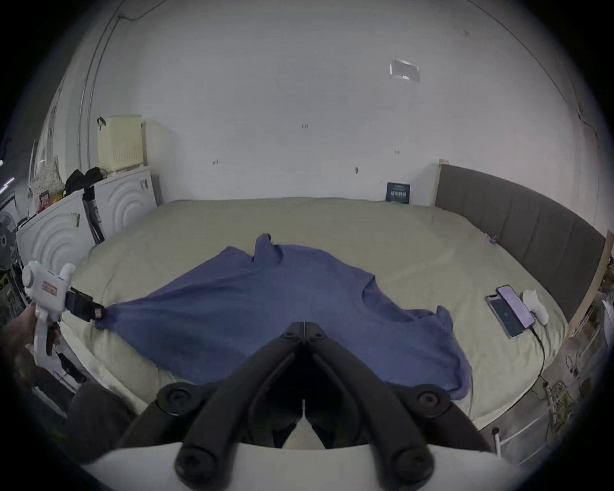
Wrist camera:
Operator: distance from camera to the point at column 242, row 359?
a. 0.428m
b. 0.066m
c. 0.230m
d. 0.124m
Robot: c. 0.230m
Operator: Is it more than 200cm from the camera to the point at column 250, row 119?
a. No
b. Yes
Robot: a. No
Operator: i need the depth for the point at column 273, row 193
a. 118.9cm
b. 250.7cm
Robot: a. 118.9cm
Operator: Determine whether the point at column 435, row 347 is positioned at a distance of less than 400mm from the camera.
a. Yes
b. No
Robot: a. Yes
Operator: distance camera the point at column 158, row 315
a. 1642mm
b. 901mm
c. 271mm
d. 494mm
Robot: c. 271mm
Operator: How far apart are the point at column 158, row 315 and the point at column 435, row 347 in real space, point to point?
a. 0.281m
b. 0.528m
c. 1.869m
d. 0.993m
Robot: b. 0.528m
